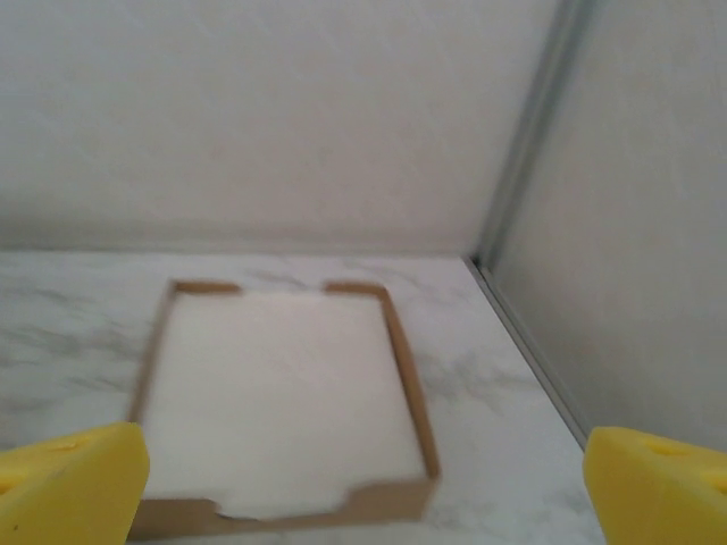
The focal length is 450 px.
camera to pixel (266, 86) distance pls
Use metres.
0.473 metres
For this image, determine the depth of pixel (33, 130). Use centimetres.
45.7 centimetres
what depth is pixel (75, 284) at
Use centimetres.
47.2 centimetres
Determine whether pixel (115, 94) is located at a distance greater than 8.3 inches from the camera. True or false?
True
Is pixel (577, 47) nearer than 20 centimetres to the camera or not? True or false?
False
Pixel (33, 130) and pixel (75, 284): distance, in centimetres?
16.4 centimetres
